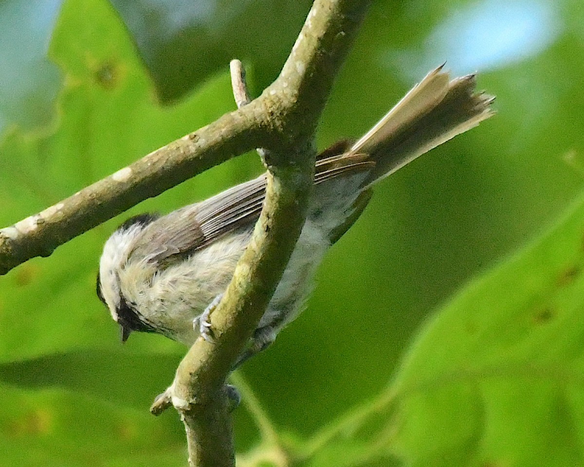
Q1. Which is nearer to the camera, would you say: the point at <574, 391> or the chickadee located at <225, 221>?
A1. chickadee located at <225, 221>

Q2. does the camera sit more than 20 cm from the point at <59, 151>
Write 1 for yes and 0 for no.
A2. 1

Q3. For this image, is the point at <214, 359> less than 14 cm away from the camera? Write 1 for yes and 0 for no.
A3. 0

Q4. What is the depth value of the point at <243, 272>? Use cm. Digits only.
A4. 22.3

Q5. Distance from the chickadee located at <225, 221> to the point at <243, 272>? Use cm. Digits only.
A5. 4.8

